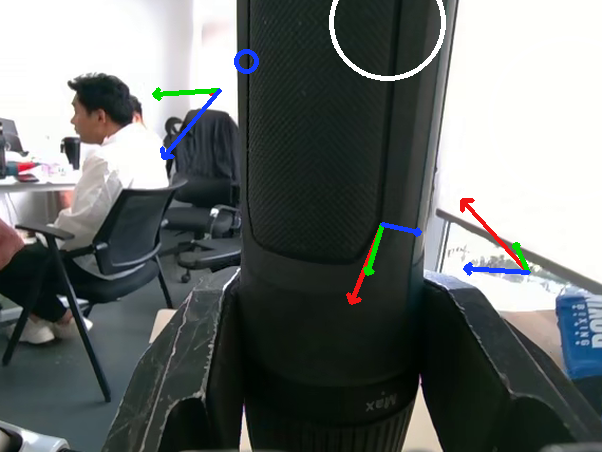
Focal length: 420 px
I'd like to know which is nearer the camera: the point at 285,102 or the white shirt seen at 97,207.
point at 285,102
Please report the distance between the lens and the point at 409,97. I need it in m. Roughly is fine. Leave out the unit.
0.06
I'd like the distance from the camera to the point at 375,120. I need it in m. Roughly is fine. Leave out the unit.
0.06
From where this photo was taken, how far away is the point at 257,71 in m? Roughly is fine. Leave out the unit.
0.06
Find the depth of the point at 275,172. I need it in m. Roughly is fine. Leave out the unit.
0.07
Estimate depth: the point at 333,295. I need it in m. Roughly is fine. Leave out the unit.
0.07
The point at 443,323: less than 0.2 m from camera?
Yes
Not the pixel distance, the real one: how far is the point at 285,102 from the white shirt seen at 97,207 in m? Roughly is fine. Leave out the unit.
1.58
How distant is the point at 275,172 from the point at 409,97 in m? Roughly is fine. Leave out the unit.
0.02
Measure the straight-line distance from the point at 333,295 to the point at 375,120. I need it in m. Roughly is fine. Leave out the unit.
0.03
